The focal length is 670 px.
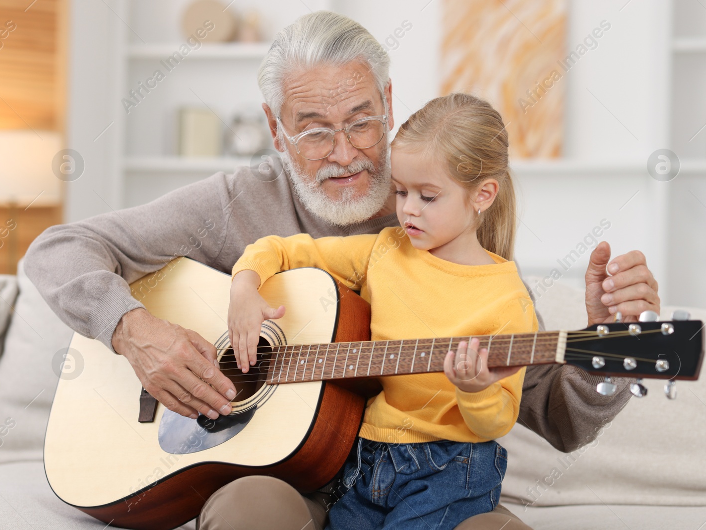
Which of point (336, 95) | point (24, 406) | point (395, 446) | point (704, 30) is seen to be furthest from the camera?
point (704, 30)

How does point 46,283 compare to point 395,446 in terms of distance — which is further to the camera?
point 46,283

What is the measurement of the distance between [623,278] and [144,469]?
951 mm

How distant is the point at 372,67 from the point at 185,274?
639 millimetres

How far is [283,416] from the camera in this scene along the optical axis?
122 cm

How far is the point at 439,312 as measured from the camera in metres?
1.21

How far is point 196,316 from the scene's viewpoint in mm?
1478

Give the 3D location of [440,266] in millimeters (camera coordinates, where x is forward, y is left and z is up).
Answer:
(1266, -165, -3)

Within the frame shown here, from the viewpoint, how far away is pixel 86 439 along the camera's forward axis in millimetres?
1403

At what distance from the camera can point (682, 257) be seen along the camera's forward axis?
130 inches

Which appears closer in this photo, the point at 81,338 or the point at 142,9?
the point at 81,338

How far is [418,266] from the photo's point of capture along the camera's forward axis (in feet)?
4.24

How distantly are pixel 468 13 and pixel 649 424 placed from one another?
2.36 meters

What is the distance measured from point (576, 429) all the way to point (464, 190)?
0.52 m

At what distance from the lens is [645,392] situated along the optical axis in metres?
0.88

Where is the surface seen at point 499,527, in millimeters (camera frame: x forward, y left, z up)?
(1074, -236, -421)

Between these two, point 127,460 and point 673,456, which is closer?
point 127,460

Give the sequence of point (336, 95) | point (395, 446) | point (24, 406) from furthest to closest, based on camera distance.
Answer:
point (24, 406)
point (336, 95)
point (395, 446)

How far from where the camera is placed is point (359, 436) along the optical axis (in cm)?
126

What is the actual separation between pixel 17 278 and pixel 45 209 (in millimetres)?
1619

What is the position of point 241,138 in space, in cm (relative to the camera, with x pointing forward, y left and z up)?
(360, 60, 67)

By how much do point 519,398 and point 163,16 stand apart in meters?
3.36

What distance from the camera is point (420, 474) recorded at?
3.80 ft
